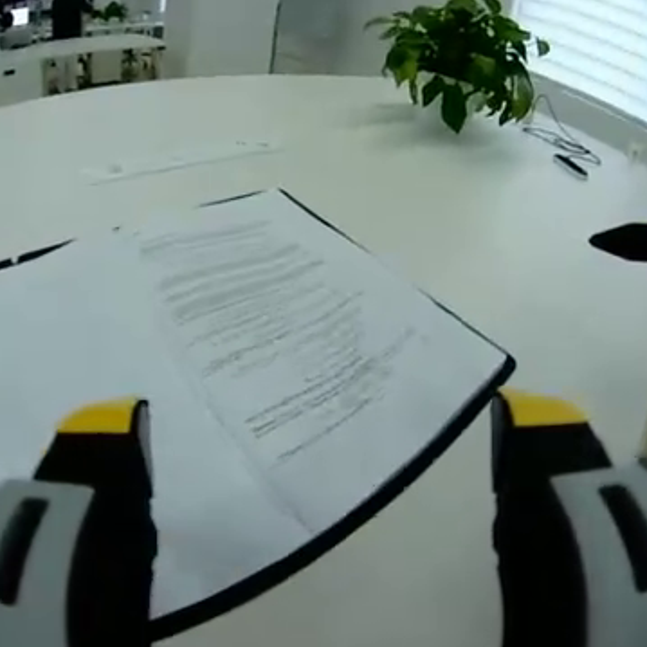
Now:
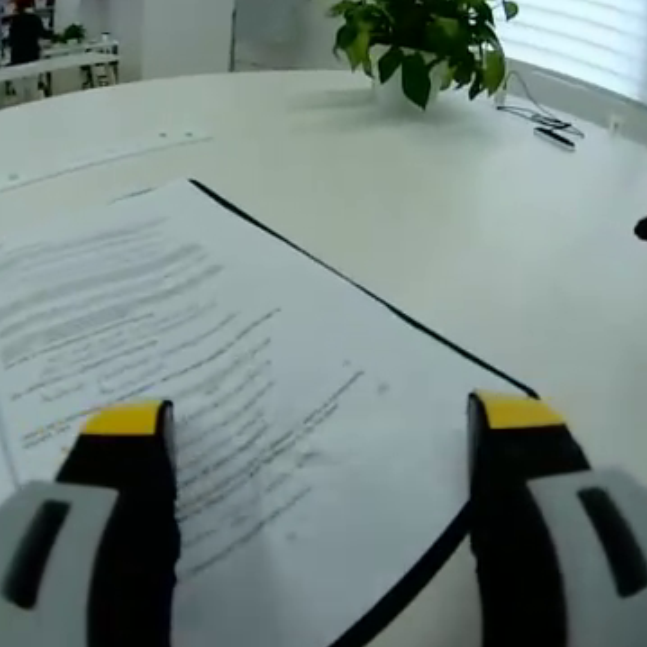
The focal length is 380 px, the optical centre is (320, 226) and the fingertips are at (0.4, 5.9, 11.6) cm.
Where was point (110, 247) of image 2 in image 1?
[235, 241]
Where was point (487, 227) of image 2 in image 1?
[501, 246]
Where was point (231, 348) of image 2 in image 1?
[334, 313]
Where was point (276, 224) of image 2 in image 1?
[350, 231]
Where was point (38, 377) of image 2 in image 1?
[207, 330]
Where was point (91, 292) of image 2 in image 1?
[229, 273]
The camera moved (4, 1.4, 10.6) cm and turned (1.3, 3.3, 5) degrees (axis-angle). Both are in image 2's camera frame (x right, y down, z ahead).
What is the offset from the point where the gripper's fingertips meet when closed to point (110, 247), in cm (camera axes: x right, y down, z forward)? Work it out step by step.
Match in image 1: (235, 241)
Lens distortion: too large to triangulate
Estimated depth ≈ 21.1 cm
Right of the camera ≈ -13.1 cm
Down from the camera ≈ 1.4 cm
Offset = (right, down, depth) − fingertips = (-13.1, 1.4, 21.1) − (0.4, 5.9, 11.6) = (-13.5, -4.5, 9.5) cm
Would the fingertips close on that exact spot? no
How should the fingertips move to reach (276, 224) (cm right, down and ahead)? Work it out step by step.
Match in image 1: (350, 231)
Lens distortion: small
With the camera's turn undone = (350, 231) rotated by (-1.3, -3.3, -5) degrees = (329, 238)
Parallax in x = 329 − 276 = 53 px
Pixels from centre = 329 − 320 = 9 px
Depth = (focal length × move right − pixels from centre × move ahead) ÷ parallax = (380 × 4 − 9 × 10.6) ÷ 53 = (1520 − 95.4) ÷ 53 = 1424.6 ÷ 53 = 26.9 cm
Right of the camera = (x − centre x) × depth ÷ focal length = (276 − 320) × 26.9 ÷ 380 = -3.1 cm
Down from the camera = (y − centre y) × depth ÷ focal length = (224 − 226) × 26.9 ÷ 380 = -0.1 cm
Offset = (right, down, depth) − fingertips = (-3.1, -0.1, 26.9) − (0.4, 5.9, 11.6) = (-3.5, -6.0, 15.3) cm
Would the fingertips close on that exact spot? no
